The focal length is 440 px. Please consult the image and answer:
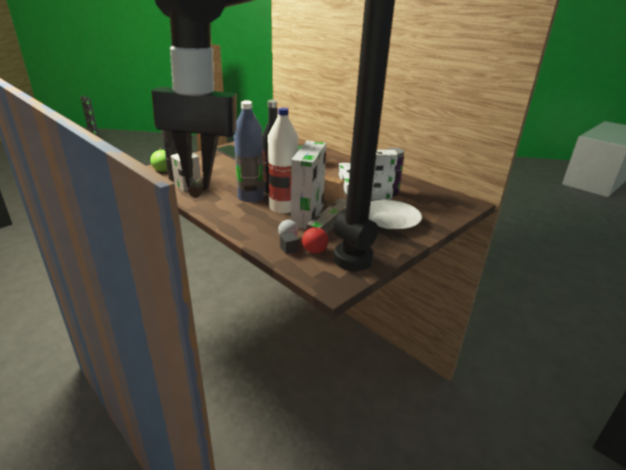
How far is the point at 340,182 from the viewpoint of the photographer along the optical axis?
138.1 centimetres

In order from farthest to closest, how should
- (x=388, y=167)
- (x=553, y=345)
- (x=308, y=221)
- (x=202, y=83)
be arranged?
1. (x=553, y=345)
2. (x=388, y=167)
3. (x=308, y=221)
4. (x=202, y=83)

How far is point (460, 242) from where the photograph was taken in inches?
62.34

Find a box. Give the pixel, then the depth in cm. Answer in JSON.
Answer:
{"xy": [328, 216], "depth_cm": 126.5}

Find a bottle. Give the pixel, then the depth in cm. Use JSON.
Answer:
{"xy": [281, 161], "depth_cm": 126.9}

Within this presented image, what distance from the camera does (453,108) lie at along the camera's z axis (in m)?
1.429

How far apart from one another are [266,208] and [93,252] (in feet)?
1.937

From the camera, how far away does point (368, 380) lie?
6.014ft

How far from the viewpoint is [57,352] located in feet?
6.135

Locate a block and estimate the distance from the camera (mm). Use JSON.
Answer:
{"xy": [289, 242], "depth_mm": 1143}

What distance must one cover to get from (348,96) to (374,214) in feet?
1.931

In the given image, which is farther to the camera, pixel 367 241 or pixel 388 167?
pixel 388 167

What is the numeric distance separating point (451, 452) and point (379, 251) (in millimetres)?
873

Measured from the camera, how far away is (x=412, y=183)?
5.170 ft

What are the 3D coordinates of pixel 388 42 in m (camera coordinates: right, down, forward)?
(0.146, -0.373, 0.863)

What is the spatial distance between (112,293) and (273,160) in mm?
596

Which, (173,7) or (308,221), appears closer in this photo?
(173,7)

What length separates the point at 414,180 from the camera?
1.598 metres

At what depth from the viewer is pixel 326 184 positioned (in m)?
1.404

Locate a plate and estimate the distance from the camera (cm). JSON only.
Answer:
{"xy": [393, 214], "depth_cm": 135.8}

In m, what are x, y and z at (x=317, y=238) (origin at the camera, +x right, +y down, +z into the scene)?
(0.010, 0.008, 1.127)
